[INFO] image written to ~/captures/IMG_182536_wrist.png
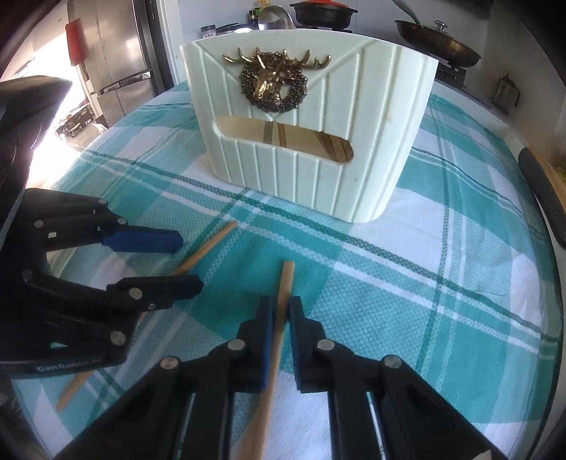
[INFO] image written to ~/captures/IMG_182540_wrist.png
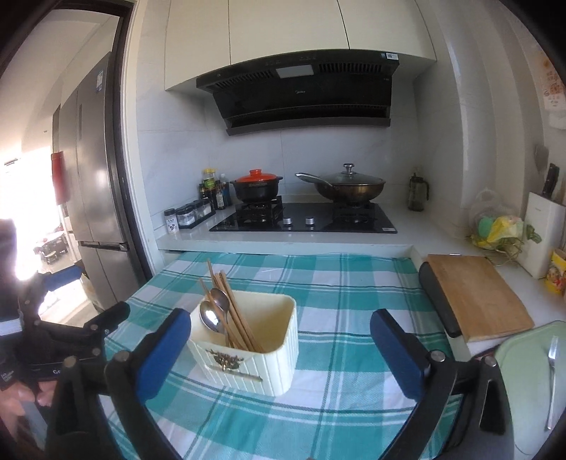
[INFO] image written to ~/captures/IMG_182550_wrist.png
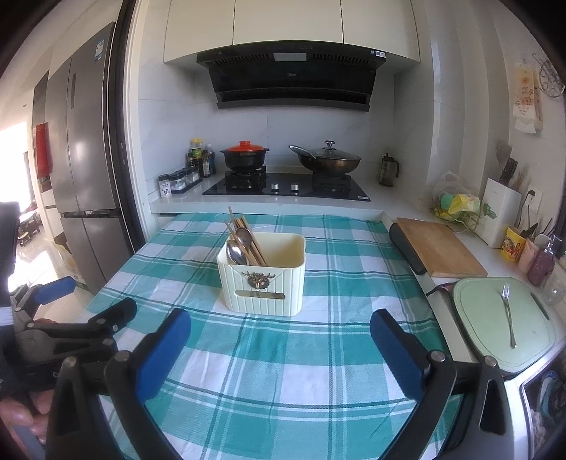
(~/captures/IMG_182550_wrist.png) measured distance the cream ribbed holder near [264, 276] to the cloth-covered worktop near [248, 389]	0.197 m.
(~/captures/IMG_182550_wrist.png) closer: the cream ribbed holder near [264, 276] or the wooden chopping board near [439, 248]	The cream ribbed holder.
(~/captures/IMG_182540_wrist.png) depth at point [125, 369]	0.061 m.
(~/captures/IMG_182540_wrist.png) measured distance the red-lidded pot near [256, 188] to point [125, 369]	0.918 m.
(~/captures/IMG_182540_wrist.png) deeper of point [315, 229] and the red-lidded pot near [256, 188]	The red-lidded pot near [256, 188].
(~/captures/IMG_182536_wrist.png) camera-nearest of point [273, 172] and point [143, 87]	Point [273, 172].
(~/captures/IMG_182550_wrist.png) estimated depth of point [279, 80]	0.910 m.
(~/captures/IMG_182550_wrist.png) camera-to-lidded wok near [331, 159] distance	0.873 m.
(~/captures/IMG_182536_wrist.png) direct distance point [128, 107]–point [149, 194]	1.138 m.
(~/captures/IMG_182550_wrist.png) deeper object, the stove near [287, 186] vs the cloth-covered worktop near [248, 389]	The stove.
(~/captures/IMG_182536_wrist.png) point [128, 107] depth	0.778 m.
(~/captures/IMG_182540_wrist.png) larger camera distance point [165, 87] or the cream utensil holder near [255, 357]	Point [165, 87].
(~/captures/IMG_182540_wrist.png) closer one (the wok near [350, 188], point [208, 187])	The wok near [350, 188].
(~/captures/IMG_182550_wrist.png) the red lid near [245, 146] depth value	0.992 m.
